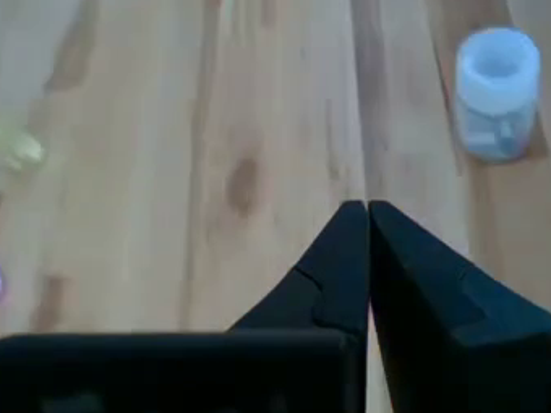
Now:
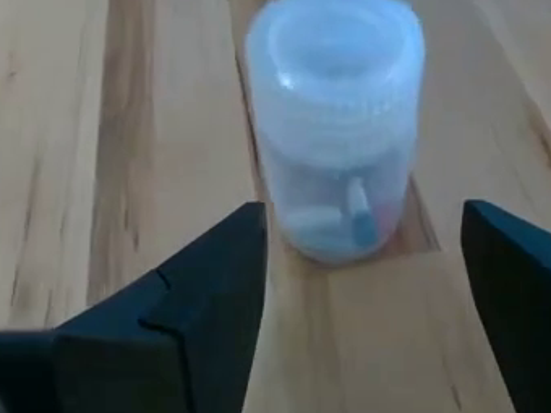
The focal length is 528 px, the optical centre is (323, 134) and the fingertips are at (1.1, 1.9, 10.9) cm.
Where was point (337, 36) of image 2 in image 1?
[497, 56]
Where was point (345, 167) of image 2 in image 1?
[498, 114]
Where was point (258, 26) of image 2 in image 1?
[460, 53]
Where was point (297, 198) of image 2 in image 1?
[473, 127]
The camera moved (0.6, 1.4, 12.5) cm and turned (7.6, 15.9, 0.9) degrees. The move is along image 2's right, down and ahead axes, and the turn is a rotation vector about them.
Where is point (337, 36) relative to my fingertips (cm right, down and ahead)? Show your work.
Match in image 1: (497, 56)
Lens distortion: small
Corrected for the turn = (497, 56) rotated by (-7.6, -15.9, -0.9) degrees = (343, 128)
Shift in y = 128 − 36 = 92 px
Pixels from centre = 128 − 134 = -6 px
Depth = (focal length × move down − pixels from centre × move ahead) / shift = (528 × 1.4 − (-6) × 12.5) / 92 = (739.2 − (-75)) / 92 = 814.2 / 92 = 8.8 cm
Right of the camera = (x − centre x) × depth / focal length = (337 − 323) × 8.8 / 528 = 0.2 cm
Down from the camera = (y − centre y) × depth / focal length = (36 − 134) × 8.8 / 528 = -1.6 cm
From the fingertips = (right, down, depth) − fingertips = (0.2, -1.6, 8.8) − (1.1, 1.9, 10.9) = (-0.9, -3.5, -2.1) cm
Would closing now pinch that exact spot? no
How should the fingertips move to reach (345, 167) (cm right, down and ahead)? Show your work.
Match in image 1: (498, 114)
Lens distortion: small
Corrected for the turn = (498, 114) rotated by (-7.6, -15.9, -0.9) degrees = (346, 182)
Shift in y = 182 − 167 = 15 px
Pixels from centre = 182 − 134 = 48 px
Depth = (focal length × move down − pixels from centre × move ahead) / shift = (528 × 1.4 − 48 × 12.5) / 15 = (739.2 − 600) / 15 = 139.2 / 15 = 9.3 cm
Right of the camera = (x − centre x) × depth / focal length = (345 − 323) × 9.3 / 528 = 0.4 cm
Down from the camera = (y − centre y) × depth / focal length = (167 − 134) × 9.3 / 528 = 0.6 cm
From the fingertips = (right, down, depth) − fingertips = (0.4, 0.6, 9.3) − (1.1, 1.9, 10.9) = (-0.7, -1.3, -1.6) cm
Would closing now pinch that exact spot? maybe
